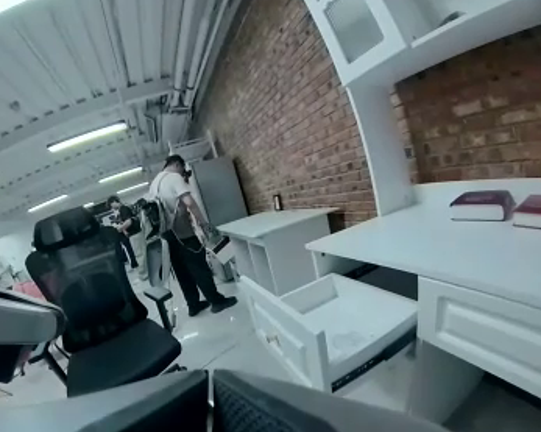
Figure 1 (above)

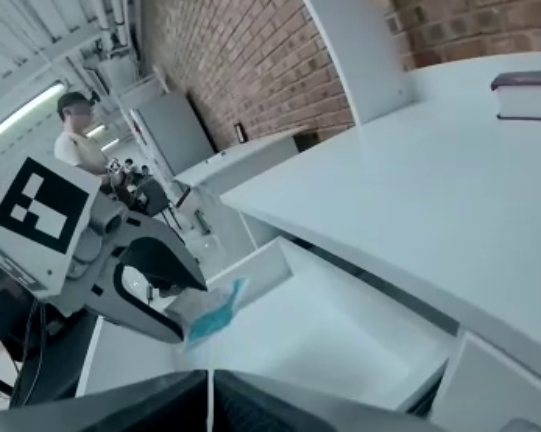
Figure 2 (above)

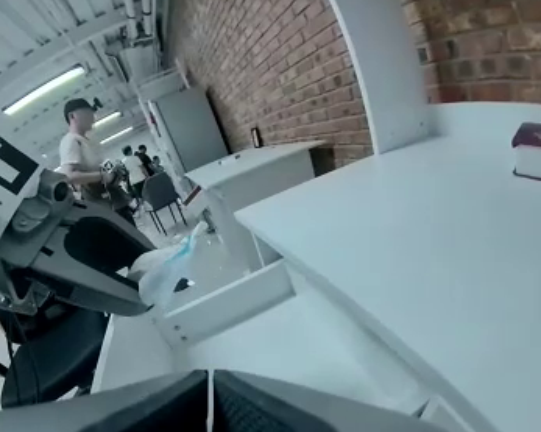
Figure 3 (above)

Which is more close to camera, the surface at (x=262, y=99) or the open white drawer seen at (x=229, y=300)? the open white drawer seen at (x=229, y=300)
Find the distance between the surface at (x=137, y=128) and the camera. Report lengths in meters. 3.84 meters
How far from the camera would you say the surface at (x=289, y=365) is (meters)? 0.33 meters
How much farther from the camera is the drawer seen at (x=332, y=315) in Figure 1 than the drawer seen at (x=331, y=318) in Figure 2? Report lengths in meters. 0.34 meters
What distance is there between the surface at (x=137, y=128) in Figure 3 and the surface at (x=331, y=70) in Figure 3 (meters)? 4.06 meters
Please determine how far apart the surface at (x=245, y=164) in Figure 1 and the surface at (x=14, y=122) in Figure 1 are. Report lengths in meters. 3.13 meters
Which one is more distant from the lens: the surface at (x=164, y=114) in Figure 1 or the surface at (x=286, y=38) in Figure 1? the surface at (x=164, y=114) in Figure 1
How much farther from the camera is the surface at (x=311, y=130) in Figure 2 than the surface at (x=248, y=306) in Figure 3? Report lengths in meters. 0.71 meters
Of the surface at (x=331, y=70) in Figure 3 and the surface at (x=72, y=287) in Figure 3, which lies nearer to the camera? the surface at (x=72, y=287) in Figure 3
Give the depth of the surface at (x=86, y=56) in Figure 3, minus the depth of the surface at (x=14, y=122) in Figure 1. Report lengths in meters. 0.56 meters
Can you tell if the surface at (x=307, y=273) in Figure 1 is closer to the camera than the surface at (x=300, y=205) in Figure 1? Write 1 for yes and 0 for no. 1
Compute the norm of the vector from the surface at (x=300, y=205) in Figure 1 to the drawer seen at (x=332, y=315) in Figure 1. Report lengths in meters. 1.37 meters
